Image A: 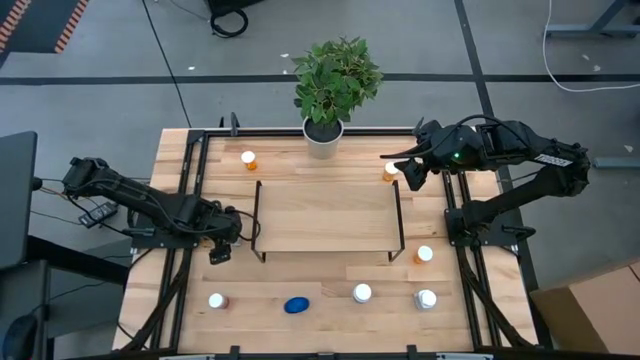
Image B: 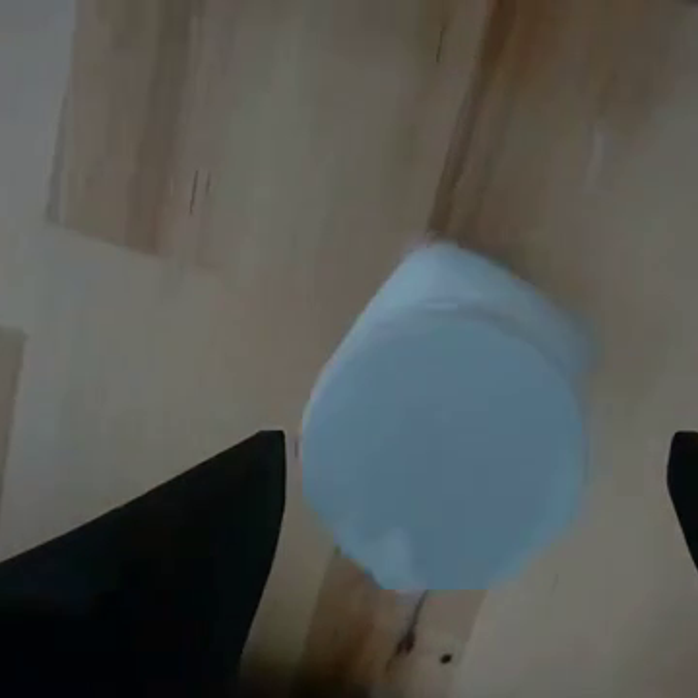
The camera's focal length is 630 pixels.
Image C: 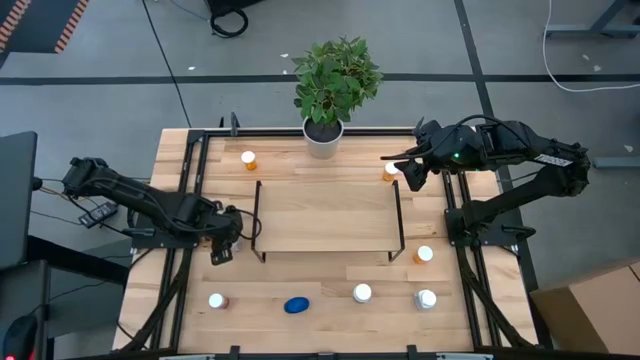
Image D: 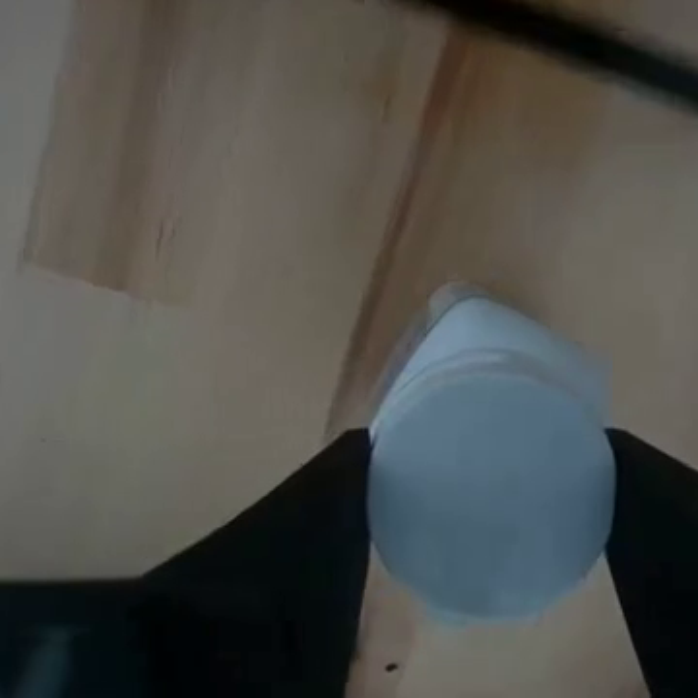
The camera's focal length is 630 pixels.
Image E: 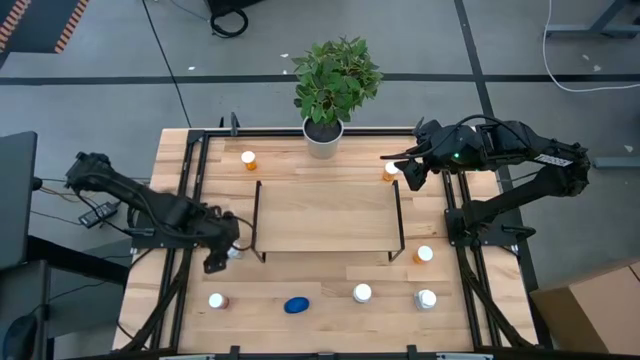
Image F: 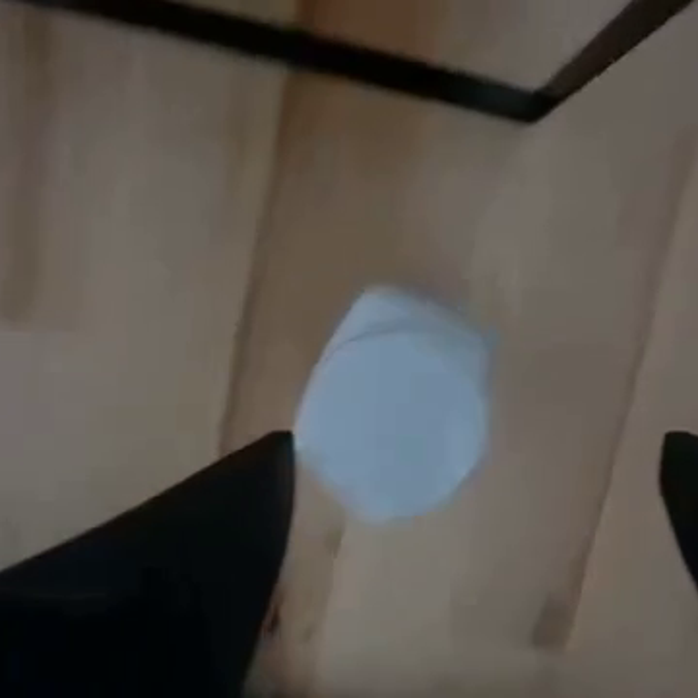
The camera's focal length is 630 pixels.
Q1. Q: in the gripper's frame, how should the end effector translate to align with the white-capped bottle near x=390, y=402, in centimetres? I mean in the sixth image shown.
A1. 1.8 centimetres to the left and 0.2 centimetres up to line up with the white-capped bottle near x=390, y=402.

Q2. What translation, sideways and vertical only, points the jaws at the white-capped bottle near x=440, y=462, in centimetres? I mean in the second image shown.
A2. Just 0.9 centimetres to the left and 1.3 centimetres up.

